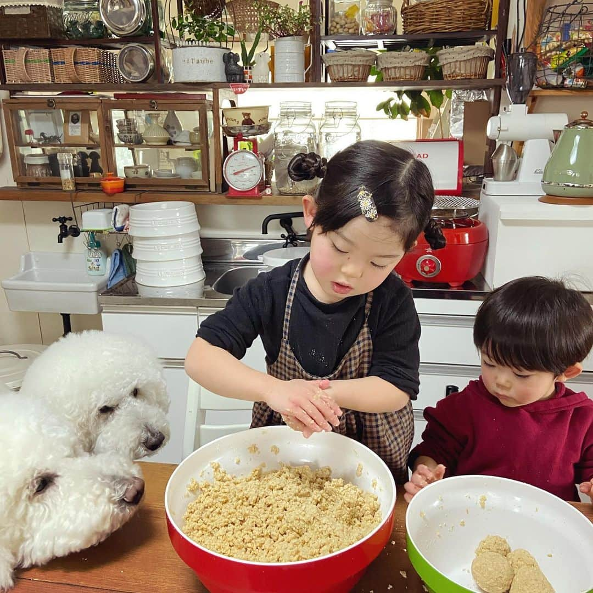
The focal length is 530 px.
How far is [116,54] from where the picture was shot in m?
2.11

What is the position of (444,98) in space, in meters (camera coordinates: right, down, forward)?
(0.62, -0.84, 2.24)

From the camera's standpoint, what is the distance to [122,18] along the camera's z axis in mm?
2062

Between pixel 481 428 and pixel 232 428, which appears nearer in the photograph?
pixel 481 428

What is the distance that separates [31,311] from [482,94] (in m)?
2.13

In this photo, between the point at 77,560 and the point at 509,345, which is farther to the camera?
the point at 509,345

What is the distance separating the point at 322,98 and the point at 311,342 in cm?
164

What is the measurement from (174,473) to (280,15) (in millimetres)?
1855

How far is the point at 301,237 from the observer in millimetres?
2291

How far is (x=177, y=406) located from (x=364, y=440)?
45.2 inches

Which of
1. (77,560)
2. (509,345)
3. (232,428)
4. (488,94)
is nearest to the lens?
(77,560)

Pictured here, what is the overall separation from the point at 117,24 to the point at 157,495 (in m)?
1.91

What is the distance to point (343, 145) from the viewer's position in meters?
2.17

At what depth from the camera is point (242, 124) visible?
2.14 metres

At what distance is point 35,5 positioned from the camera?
6.81ft

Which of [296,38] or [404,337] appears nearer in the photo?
[404,337]

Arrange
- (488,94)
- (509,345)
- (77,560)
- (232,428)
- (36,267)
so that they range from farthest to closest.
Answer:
(36,267) → (488,94) → (232,428) → (509,345) → (77,560)

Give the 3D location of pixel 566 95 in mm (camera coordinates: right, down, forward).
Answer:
(1067, -792, 2096)

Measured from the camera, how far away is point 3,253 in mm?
2643

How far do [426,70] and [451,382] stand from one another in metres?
1.22

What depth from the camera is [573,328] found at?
2.90 feet

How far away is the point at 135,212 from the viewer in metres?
2.05

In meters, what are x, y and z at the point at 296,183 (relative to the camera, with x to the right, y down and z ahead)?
(0.00, -0.46, 2.18)
